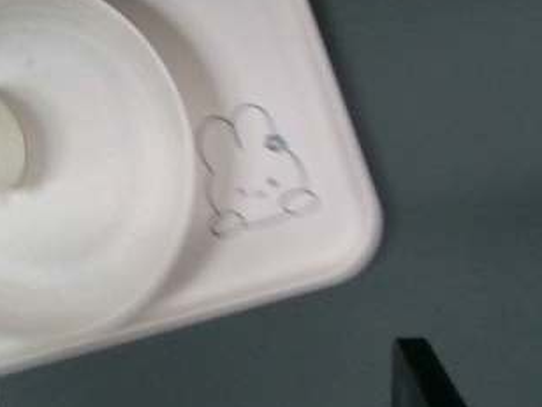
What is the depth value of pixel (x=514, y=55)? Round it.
~33 centimetres

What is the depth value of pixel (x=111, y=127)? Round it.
~36 centimetres

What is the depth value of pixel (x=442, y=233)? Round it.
~35 centimetres

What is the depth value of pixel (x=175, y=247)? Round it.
~37 centimetres

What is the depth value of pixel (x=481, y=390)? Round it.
~37 centimetres

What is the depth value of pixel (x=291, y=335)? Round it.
~37 centimetres

